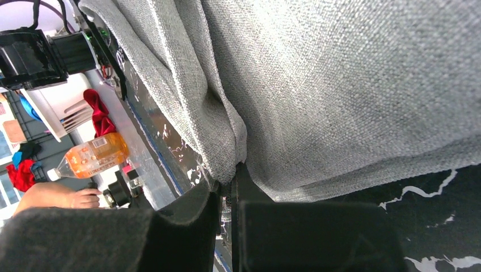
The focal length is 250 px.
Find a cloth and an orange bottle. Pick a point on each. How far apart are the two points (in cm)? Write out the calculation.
Cloth: pixel (104, 126), depth: about 72.0 cm
Orange bottle: pixel (101, 153), depth: about 67.9 cm
Gap across the image: about 7.9 cm
Depth gap = 72.0 - 67.9 = 4.1 cm
Total distance = sqrt(gap across the image^2 + depth gap^2) = sqrt(7.9^2 + 4.1^2) = 8.9 cm
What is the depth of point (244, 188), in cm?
9.9
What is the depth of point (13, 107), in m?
2.15
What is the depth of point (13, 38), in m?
0.34
